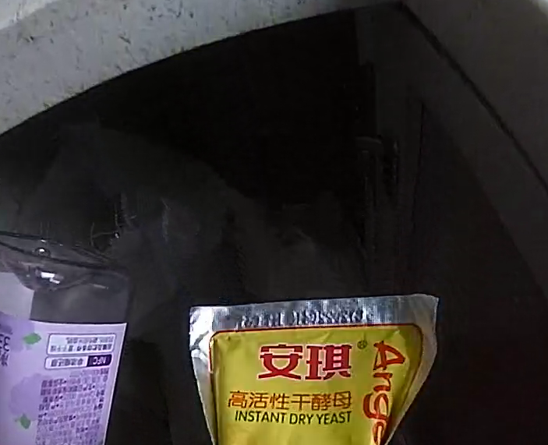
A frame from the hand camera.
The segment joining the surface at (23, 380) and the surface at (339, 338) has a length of 8.5 cm.
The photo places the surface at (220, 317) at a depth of 12.7 cm.
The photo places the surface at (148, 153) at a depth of 45.7 cm.
